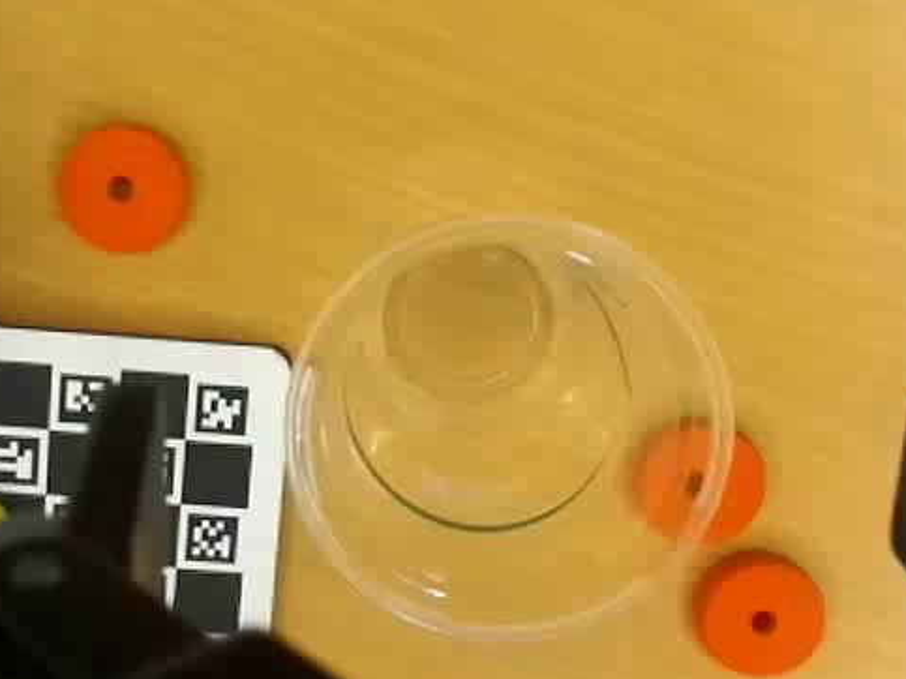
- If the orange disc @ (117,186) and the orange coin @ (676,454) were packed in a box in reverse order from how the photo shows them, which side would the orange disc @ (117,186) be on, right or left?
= right
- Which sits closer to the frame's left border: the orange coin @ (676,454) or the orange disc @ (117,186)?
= the orange disc
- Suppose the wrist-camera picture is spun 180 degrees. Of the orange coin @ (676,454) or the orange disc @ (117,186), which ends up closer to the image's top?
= the orange coin
